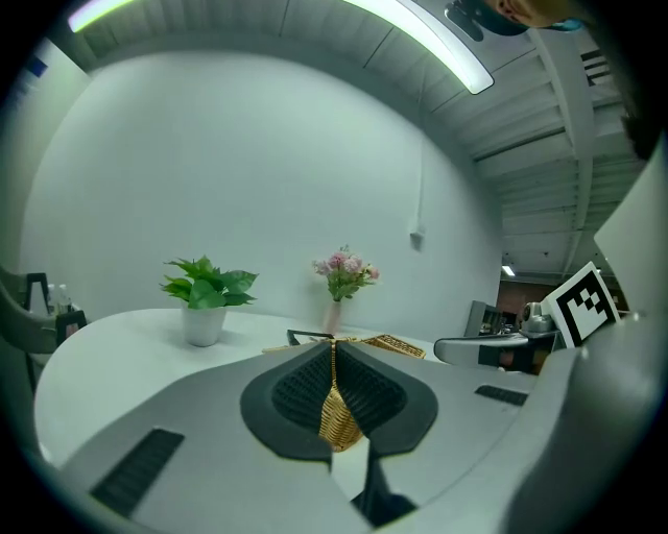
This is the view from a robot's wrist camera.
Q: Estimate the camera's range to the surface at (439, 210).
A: 975 millimetres or so.
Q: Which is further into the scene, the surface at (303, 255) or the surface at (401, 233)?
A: Looks like the surface at (401, 233).
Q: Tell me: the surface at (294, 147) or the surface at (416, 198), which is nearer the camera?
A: Closer: the surface at (294, 147)
